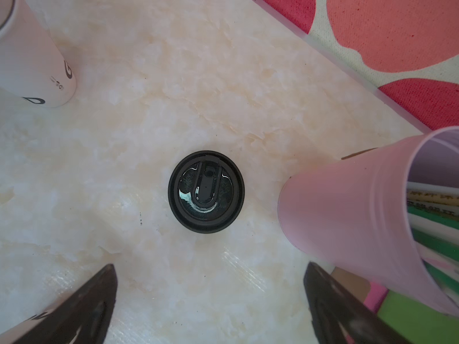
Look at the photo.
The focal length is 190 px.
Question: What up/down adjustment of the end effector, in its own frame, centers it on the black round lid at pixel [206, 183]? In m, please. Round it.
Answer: Down: 0.03 m

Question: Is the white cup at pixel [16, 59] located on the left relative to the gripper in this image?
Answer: Yes

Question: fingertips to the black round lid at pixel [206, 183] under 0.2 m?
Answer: Yes

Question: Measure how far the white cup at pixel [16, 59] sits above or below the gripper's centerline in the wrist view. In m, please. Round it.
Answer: Up: 0.09 m

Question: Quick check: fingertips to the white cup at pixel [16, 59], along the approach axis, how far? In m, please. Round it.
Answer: Roughly 0.12 m

